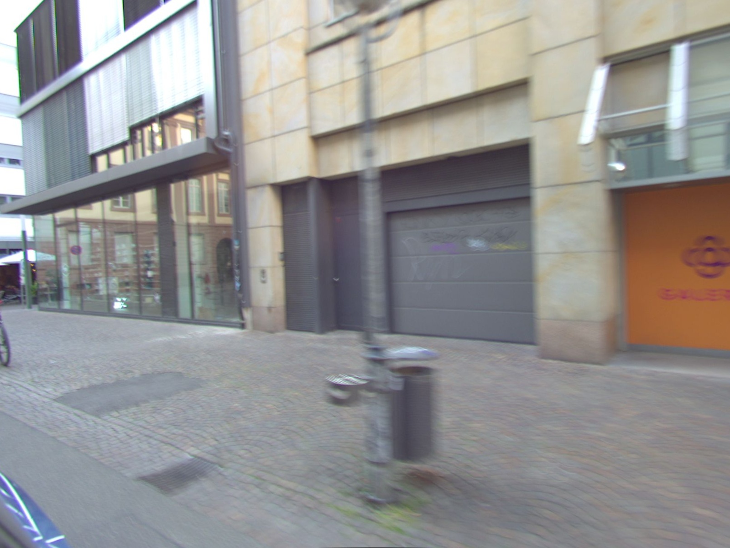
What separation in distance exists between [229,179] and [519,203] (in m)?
7.07

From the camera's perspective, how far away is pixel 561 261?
239 inches

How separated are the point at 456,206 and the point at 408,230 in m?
1.07

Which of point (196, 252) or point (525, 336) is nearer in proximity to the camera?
point (525, 336)

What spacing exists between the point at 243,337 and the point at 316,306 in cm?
189

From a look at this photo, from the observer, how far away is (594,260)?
583 centimetres

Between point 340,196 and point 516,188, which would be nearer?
point 516,188

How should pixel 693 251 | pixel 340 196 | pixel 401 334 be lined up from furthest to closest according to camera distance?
pixel 340 196 → pixel 401 334 → pixel 693 251

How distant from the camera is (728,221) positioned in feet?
18.9

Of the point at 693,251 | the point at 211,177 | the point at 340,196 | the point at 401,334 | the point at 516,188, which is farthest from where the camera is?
the point at 211,177

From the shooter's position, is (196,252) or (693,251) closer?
(693,251)

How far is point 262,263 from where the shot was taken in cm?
991

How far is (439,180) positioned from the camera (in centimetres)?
789

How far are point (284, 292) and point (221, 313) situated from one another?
2023 mm

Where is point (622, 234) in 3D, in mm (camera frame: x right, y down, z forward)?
(3716, -556, 6464)

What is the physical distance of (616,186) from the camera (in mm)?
6041

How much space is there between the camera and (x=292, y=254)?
9.83m

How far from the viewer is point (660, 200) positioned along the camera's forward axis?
244 inches

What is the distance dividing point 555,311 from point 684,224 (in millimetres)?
2082

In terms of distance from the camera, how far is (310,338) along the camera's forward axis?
904cm

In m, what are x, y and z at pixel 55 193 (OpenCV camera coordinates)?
(-9.95, -2.52, 14.97)

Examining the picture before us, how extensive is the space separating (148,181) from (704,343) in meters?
12.7

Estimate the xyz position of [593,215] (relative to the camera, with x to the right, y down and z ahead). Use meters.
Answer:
(2.96, -0.74, 5.81)
